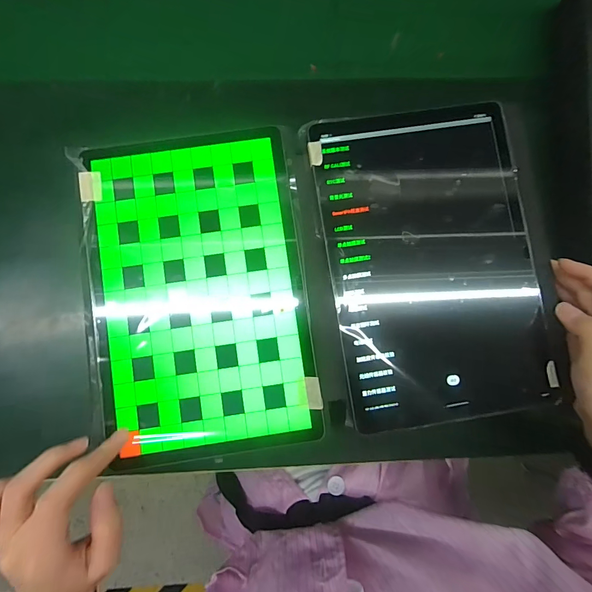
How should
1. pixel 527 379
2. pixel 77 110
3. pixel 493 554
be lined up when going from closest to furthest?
pixel 493 554
pixel 527 379
pixel 77 110

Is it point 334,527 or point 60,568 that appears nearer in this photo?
point 60,568

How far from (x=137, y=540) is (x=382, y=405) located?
1.054 m

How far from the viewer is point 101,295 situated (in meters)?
0.279

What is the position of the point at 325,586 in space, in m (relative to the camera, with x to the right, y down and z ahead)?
(0.021, 0.204, 0.249)

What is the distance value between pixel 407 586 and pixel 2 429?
1.201ft

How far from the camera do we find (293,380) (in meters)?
0.278

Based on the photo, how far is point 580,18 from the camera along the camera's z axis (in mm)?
350

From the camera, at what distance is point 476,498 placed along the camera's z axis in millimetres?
1033

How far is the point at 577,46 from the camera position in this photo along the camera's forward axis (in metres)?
0.346

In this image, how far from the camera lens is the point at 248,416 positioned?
274mm

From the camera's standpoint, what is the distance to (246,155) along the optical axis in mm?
290

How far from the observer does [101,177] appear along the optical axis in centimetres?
28.7

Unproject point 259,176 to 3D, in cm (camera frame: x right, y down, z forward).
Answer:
(-3.0, -9.7, 28.9)

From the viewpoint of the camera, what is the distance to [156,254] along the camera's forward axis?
0.930 feet

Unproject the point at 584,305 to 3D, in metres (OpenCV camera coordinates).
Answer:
(0.235, 0.007, 0.289)

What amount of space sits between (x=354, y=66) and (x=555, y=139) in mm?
220

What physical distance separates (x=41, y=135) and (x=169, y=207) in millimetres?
202

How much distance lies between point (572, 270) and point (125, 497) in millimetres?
1133

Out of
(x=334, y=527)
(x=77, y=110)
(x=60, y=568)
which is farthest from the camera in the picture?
(x=77, y=110)

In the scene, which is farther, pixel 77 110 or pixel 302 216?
pixel 77 110

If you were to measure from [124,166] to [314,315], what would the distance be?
197mm
